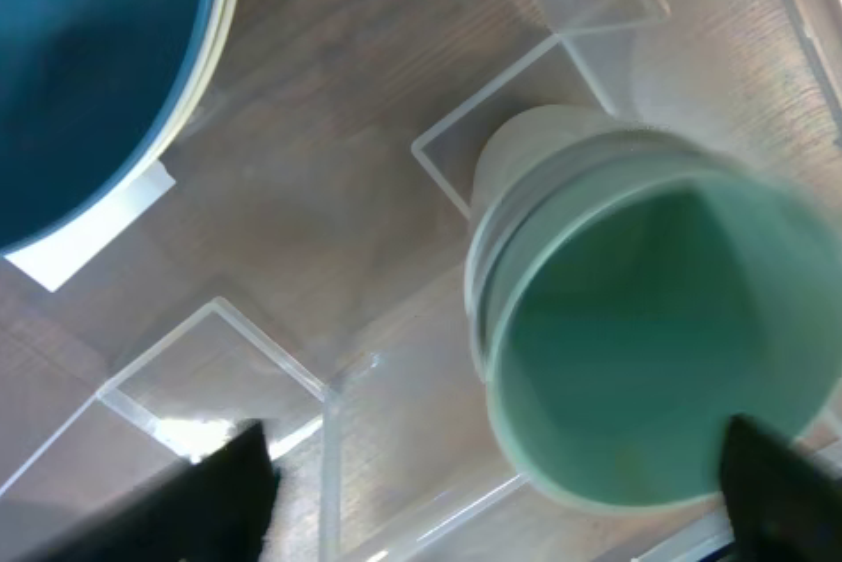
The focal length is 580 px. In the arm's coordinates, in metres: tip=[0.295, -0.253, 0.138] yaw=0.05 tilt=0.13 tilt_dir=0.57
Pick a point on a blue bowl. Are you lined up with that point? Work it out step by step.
Blue bowl: pixel (73, 2)
Spot straight below the gripper: (459, 189)
Error right in the image: about -0.112 m
Error up in the image: about 0.069 m
Image right, in the arm's axes = (cos(yaw), sin(yaw)) = (cos(0.05), sin(0.05)) = (0.999, 0.050)
Image up, in the arm's axes = (-sin(yaw), cos(yaw)) = (-0.050, 0.999)
Move = error right * image right + error up * image up = -0.112 * (0.999, 0.050) + 0.069 * (-0.050, 0.999) = (-0.115, 0.063) m
Target = tip + move = (0.295, -0.253) + (-0.115, 0.063) = (0.180, -0.190) m
Distance to move = sqrt((-0.115)^2 + 0.063^2) = 0.131 m
Lined up (within 0.02 m)? 0.131 >= 0.02, so no
